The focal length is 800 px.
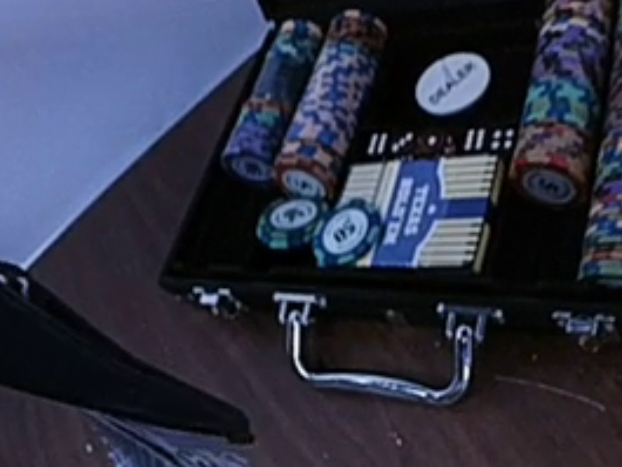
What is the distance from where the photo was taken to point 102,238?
57.1cm

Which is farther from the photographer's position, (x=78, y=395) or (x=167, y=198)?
(x=167, y=198)

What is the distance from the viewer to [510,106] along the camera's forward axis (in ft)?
1.418

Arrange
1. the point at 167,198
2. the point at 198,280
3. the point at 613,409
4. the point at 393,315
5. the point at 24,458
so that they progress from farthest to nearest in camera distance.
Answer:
the point at 167,198 > the point at 24,458 > the point at 198,280 > the point at 393,315 > the point at 613,409

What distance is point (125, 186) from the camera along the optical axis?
23.28 inches

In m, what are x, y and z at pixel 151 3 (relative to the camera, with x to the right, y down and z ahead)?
(-0.126, -0.185, 0.613)

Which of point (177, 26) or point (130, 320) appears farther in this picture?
point (177, 26)

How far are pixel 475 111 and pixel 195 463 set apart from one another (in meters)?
0.351

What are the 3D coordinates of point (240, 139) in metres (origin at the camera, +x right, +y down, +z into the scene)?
(-0.042, -0.056, 0.475)

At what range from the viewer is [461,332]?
13.88 inches

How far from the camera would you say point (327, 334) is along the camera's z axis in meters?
0.420

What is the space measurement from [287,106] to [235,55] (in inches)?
8.37

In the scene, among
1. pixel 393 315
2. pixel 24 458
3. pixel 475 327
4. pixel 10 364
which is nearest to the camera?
pixel 10 364

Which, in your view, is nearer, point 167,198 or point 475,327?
point 475,327

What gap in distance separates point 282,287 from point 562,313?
14.8 centimetres

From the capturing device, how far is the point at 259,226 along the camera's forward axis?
446 mm

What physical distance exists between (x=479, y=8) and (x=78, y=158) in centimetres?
36.6

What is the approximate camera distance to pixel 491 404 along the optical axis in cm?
35.3

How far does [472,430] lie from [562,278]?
0.267ft

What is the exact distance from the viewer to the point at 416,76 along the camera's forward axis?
482 millimetres

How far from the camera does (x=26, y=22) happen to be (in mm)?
573

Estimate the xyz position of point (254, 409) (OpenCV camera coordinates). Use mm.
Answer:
(-30, 94, 419)

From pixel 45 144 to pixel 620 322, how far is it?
488 millimetres
